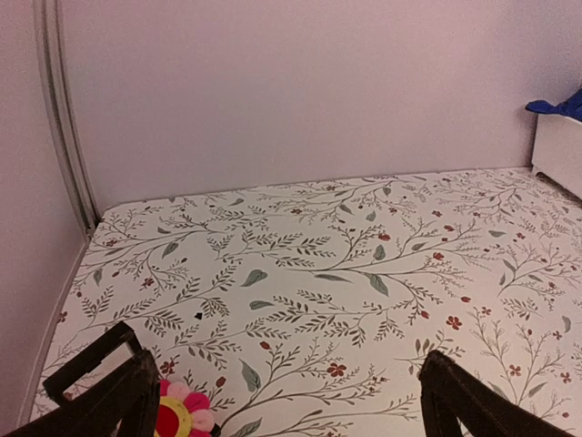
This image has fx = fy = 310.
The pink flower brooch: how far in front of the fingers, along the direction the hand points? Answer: 3.2 cm
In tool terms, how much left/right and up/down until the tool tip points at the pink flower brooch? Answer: left 6.8 cm, then down 10.2 cm
